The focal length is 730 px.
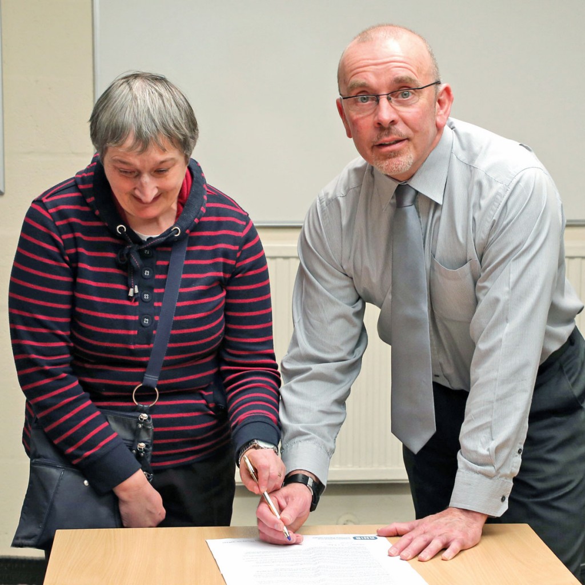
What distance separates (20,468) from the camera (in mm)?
2617

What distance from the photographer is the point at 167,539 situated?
1.27 metres

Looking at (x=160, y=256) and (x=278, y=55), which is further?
(x=278, y=55)

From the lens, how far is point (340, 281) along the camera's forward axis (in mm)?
1570

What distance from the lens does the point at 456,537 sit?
1.24 metres

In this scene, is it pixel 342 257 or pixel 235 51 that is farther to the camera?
pixel 235 51

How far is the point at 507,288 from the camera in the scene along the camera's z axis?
52.4 inches

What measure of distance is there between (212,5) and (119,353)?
1533mm

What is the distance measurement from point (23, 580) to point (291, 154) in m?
1.80

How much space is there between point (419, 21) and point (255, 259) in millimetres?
1454

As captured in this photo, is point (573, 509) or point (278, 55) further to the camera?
point (278, 55)

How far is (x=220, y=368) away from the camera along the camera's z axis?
1501mm

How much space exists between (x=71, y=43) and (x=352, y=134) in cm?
144

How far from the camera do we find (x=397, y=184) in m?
1.49

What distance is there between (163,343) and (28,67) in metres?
1.53

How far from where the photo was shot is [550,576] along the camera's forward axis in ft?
3.78

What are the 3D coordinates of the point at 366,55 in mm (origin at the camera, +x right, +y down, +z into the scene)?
(140, -450, 1379)

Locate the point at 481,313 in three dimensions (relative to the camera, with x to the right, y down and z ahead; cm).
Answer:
(36, 4, 137)

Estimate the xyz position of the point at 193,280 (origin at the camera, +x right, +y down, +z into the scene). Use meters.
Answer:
(-0.19, -0.02, 1.40)

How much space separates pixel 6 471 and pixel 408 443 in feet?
5.59

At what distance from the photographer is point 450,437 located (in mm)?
1590
